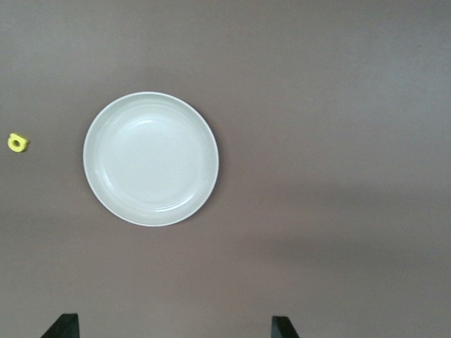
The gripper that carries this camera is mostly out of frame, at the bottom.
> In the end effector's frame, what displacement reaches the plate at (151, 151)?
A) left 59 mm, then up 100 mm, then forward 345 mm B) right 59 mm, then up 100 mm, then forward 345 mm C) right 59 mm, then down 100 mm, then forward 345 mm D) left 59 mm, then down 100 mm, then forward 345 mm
A) left 59 mm, then up 100 mm, then forward 345 mm
